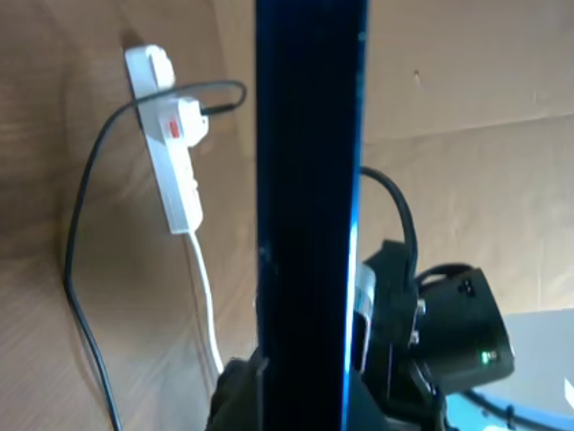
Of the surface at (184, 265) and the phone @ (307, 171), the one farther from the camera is the surface at (184, 265).
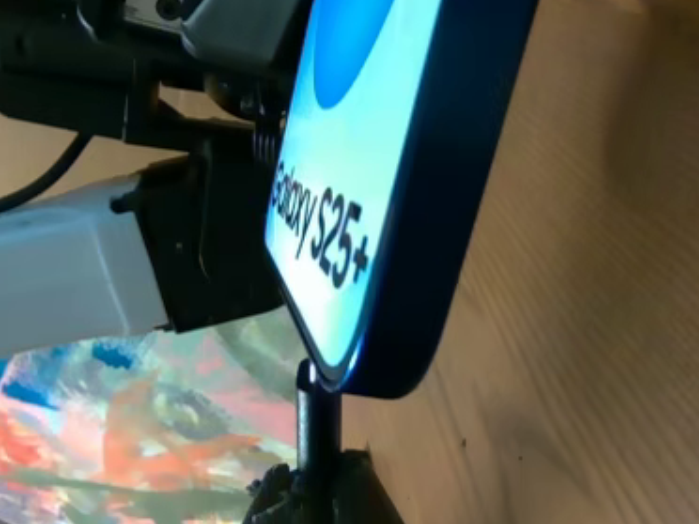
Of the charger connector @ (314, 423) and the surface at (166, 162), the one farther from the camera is the surface at (166, 162).
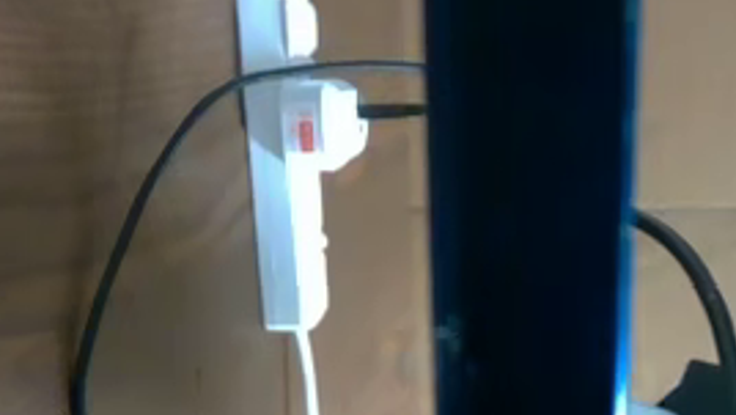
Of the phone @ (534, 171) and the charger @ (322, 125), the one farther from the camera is the charger.
